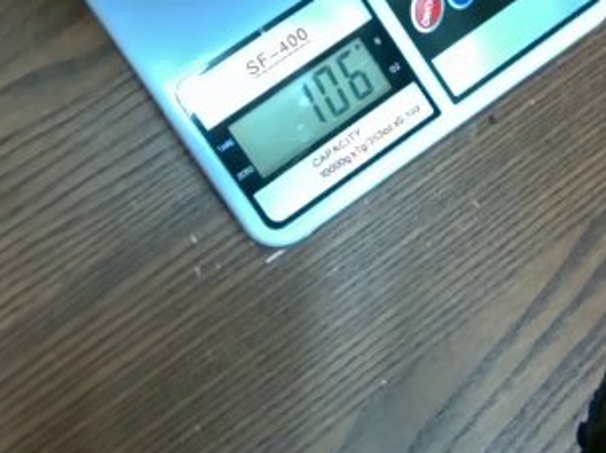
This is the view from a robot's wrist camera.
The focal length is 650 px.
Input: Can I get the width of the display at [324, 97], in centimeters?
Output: 2 centimeters
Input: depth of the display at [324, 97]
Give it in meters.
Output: Estimated at 0.21 meters.
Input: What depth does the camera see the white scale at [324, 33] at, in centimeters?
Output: Roughly 21 centimeters.
